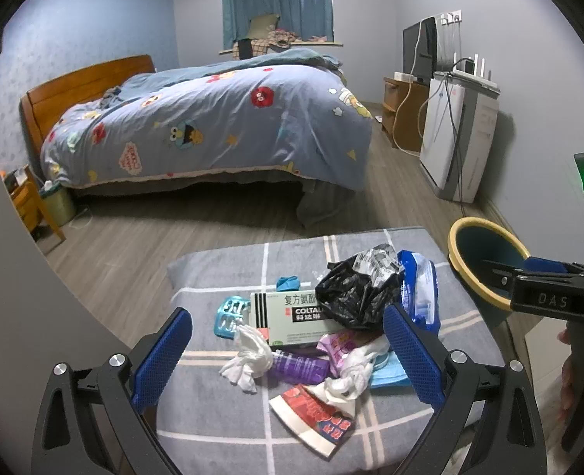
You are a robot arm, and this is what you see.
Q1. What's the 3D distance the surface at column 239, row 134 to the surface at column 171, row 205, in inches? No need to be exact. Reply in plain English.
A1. Straight line: 21 in.

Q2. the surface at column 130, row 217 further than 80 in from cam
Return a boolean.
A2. False

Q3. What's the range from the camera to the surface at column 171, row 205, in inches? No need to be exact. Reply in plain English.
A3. I'd say 40 in.

